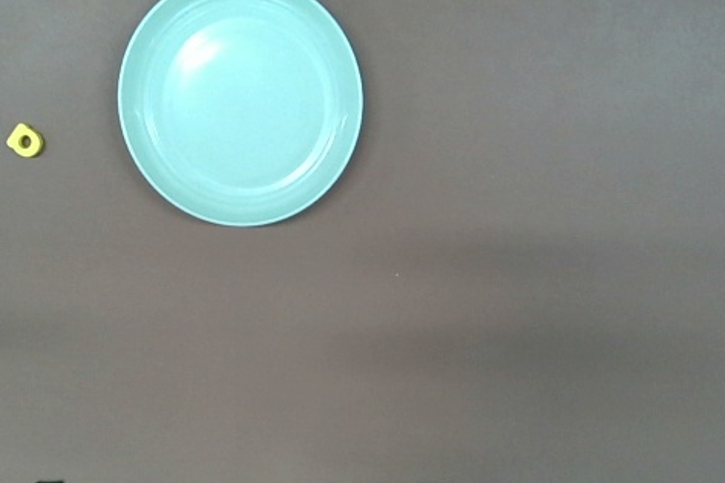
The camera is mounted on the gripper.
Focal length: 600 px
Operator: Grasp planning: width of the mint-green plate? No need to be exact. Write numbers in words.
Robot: Eight inches.
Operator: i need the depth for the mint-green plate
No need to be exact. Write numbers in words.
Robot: Twenty inches.
